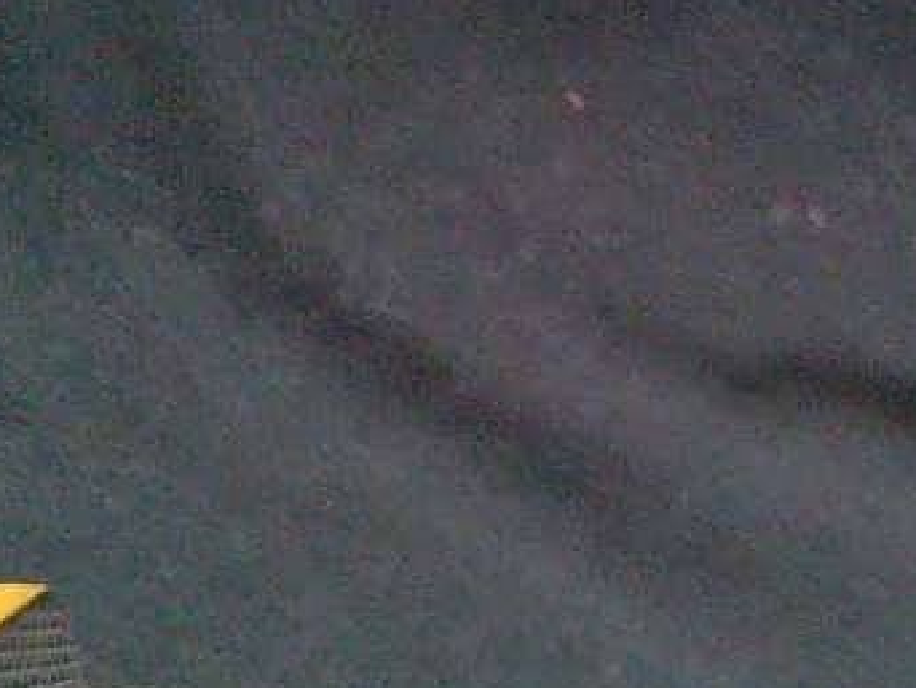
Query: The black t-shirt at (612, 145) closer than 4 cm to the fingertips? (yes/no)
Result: No
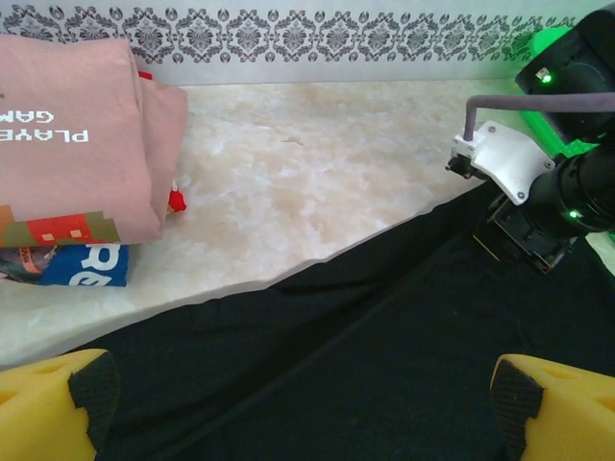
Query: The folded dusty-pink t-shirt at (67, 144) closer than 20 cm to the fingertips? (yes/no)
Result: No
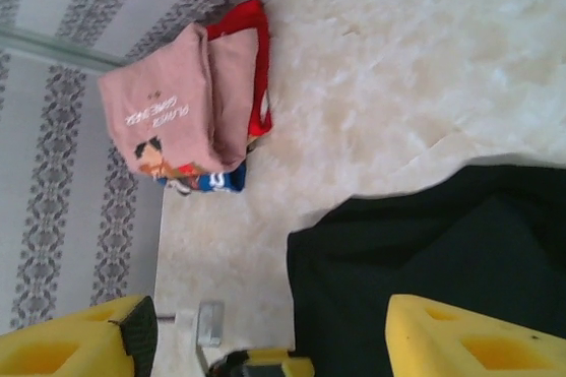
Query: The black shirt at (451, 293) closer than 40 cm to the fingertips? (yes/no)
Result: Yes
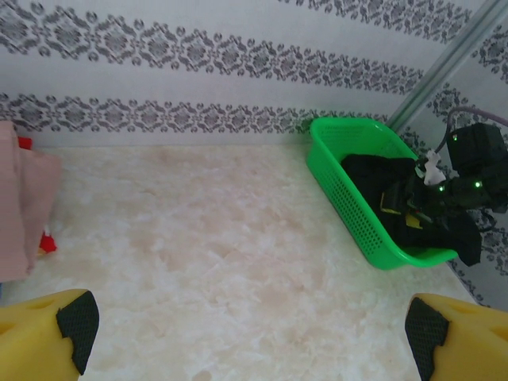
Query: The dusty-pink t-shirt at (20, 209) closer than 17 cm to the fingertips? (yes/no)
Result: No
